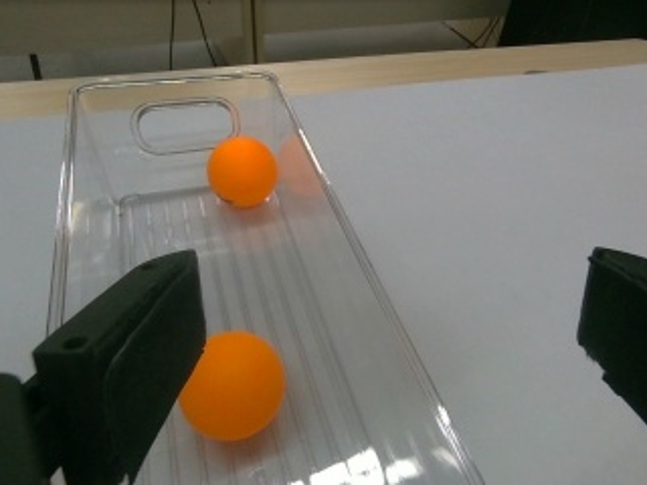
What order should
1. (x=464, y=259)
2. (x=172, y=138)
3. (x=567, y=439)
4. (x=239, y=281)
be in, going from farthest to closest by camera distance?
(x=172, y=138) > (x=464, y=259) > (x=239, y=281) > (x=567, y=439)

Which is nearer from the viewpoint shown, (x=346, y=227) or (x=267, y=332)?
(x=346, y=227)

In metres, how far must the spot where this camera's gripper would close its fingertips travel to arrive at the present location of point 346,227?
0.054

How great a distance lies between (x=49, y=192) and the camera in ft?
0.895

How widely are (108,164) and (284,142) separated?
101mm

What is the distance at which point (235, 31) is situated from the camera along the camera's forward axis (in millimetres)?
1378

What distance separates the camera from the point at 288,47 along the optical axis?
1921 millimetres

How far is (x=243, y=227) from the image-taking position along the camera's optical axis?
0.261 meters

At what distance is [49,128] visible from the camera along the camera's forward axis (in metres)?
0.314

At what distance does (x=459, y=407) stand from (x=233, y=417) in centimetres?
10.1

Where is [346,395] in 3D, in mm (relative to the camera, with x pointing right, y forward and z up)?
(11, 196, -68)

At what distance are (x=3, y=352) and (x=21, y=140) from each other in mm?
164

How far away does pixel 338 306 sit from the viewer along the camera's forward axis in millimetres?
228

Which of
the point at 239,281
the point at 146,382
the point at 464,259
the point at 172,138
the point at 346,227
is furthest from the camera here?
the point at 172,138

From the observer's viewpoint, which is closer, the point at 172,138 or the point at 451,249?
the point at 451,249

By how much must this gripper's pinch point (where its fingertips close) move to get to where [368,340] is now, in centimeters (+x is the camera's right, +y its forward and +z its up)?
(0.7, 10.3, -4.1)

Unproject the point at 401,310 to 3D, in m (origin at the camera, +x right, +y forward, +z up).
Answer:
(0.041, 0.229, -0.036)

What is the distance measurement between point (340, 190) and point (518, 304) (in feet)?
0.425

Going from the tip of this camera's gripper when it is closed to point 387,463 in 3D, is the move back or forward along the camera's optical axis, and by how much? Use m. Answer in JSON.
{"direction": "forward", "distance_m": 0.064}

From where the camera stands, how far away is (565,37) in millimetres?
1197

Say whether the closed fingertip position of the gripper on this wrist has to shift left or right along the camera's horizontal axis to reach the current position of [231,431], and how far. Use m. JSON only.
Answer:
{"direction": "left", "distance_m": 0.049}

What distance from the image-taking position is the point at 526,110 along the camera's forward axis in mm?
380

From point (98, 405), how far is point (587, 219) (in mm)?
312

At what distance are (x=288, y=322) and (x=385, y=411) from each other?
0.208 ft

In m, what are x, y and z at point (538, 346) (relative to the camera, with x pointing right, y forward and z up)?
(0.111, 0.219, -0.054)

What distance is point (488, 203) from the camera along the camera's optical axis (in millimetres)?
292

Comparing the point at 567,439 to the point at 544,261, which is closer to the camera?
the point at 567,439
